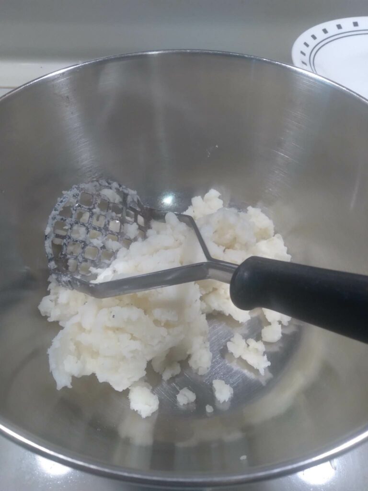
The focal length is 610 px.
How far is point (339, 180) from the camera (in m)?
0.34
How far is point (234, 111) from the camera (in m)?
0.36
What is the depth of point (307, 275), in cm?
24.0
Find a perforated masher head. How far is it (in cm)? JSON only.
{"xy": [100, 235], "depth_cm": 34.7}
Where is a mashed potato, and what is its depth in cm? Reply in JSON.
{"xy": [162, 309], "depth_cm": 31.5}
